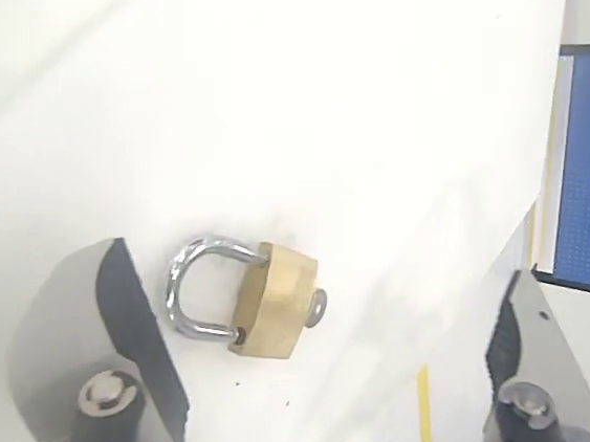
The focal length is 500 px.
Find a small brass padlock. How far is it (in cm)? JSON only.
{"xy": [278, 303], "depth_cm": 19.6}
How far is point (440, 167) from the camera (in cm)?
34.6
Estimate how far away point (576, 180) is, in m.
2.850
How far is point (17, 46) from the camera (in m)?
0.113
